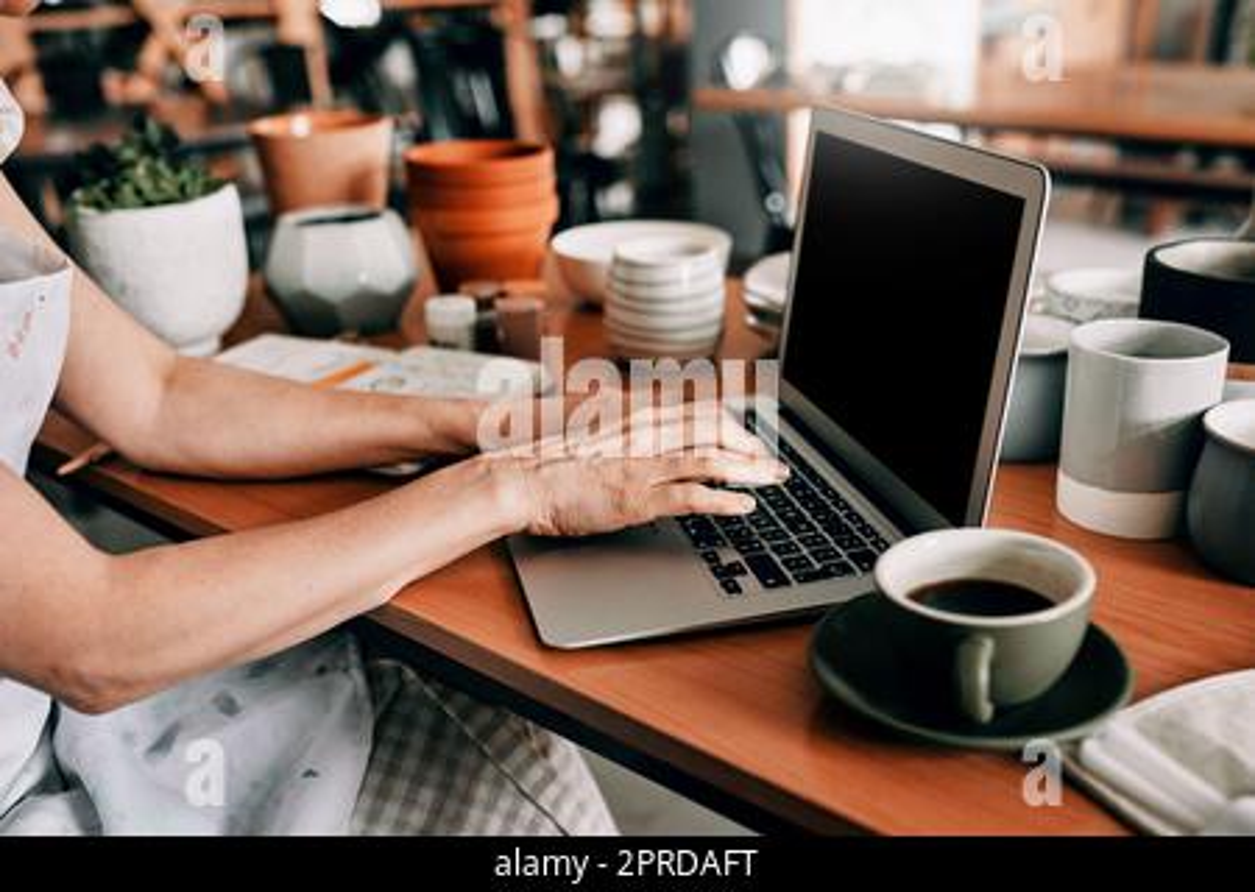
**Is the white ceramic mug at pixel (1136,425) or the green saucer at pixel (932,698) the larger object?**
the green saucer

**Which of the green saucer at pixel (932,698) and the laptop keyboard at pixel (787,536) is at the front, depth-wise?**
the green saucer

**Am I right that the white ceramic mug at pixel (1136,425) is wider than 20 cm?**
no

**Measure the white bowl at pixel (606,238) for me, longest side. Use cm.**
approx. 14 cm

